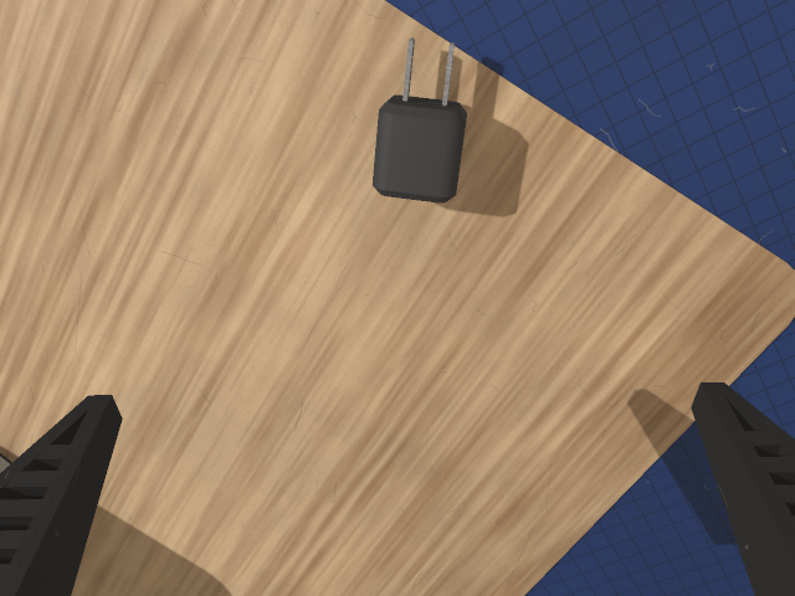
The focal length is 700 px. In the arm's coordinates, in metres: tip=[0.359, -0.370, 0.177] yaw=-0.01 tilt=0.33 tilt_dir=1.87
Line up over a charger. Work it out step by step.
Charger: pixel (419, 143)
Going straight down, the gripper lands at: (440, 205)
Offset right in the picture ≈ -0.005 m
Offset up in the picture ≈ 0.027 m
Picture right, in the arm's axes = (cos(yaw), sin(yaw)) = (cos(-0.01), sin(-0.01)) = (1.000, -0.010)
Picture up, in the arm's axes = (-sin(yaw), cos(yaw)) = (0.010, 1.000)
Move = offset right × picture right + offset up × picture up = -0.005 × (1.000, -0.010) + 0.027 × (0.010, 1.000) = (-0.005, 0.027) m
Goal = tip + move = (0.359, -0.370) + (-0.005, 0.027) = (0.354, -0.343) m
Length of the move = √((-0.005)² + 0.027²) = 0.027 m
Lined up before moving (within 0.02 m)? 0.027 ≥ 0.02, so no
